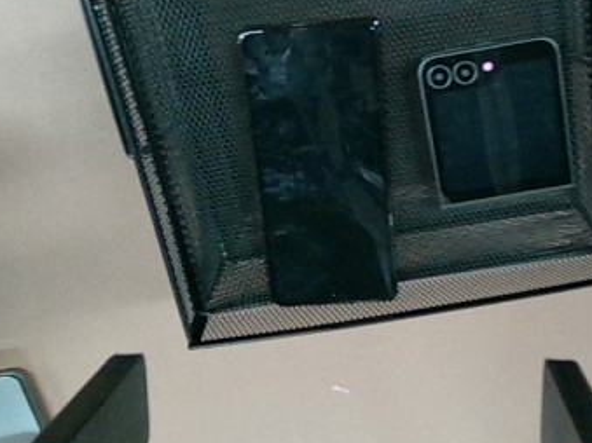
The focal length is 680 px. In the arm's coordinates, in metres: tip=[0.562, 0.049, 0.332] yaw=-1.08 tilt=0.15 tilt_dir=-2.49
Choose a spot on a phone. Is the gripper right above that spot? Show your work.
Phone: at (315, 96)
Going straight down, the gripper lands at: (361, 147)
Offset right in the picture ≈ -0.023 m
Offset up in the picture ≈ 0.027 m
Picture right, in the arm's axes = (cos(yaw), sin(yaw)) = (cos(-1.08), sin(-1.08)) = (0.471, -0.882)
Picture up, in the arm's axes = (-sin(yaw), cos(yaw)) = (0.882, 0.471)
Move = offset right × picture right + offset up × picture up = -0.023 × (0.471, -0.882) + 0.027 × (0.882, 0.471) = (0.013, 0.033) m
Target = tip + move = (0.562, 0.049) + (0.013, 0.033) = (0.575, 0.082) m
Distance to move = √(0.013² + 0.033²) = 0.035 m
Lined up (within 0.02 m)? 0.035 ≥ 0.02, so no
